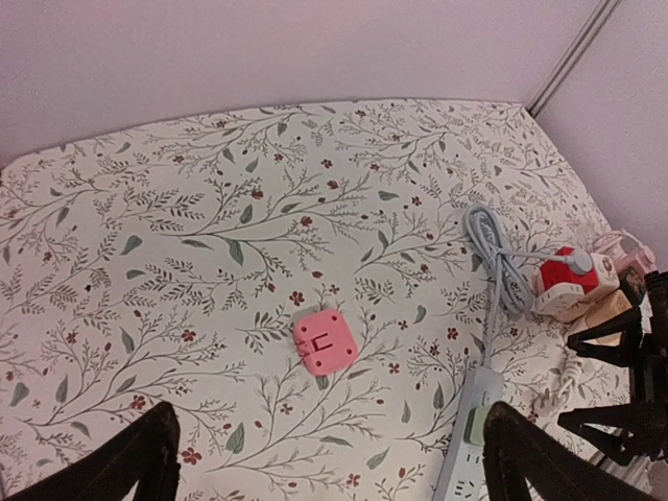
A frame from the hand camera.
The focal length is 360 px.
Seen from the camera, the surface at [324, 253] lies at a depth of 43.6 cm.
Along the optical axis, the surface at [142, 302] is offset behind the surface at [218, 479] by 6.9 cm.
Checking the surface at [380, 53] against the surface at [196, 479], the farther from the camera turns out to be the surface at [380, 53].
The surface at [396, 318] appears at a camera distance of 41.4 cm.
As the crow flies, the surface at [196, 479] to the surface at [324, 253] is 29.6 cm.
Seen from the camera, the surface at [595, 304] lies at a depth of 44.2 cm.
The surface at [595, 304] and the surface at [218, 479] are 56.0 cm apart.
